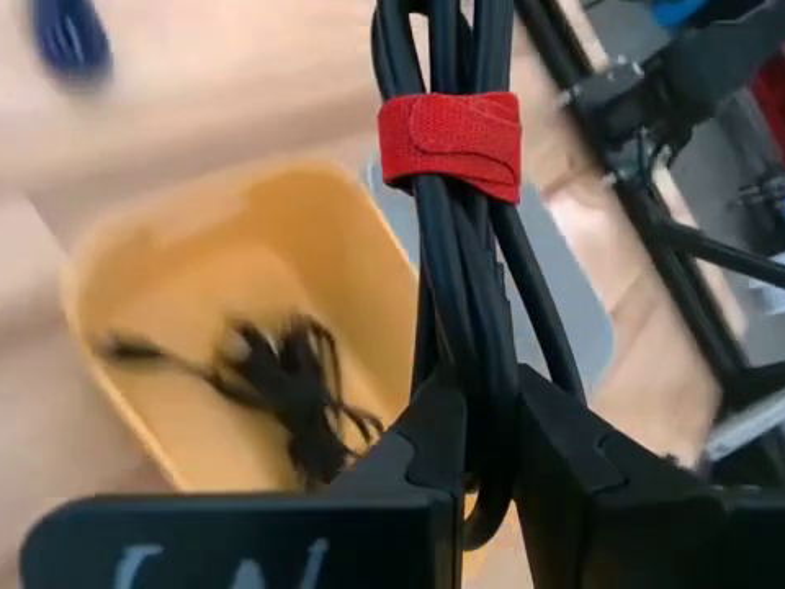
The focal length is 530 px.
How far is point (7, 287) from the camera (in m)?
0.235
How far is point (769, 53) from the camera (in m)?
0.521
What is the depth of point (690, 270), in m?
0.668
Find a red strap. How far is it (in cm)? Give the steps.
Pixel: (452, 136)
Endpoints: (381, 148), (519, 148)
Size in the image = 519 − 381 = 138 px
Real size ≈ 2.5 cm
Depth = focal length × real size / size in the image = 530 × 2.5 / 138 = 9.6 cm
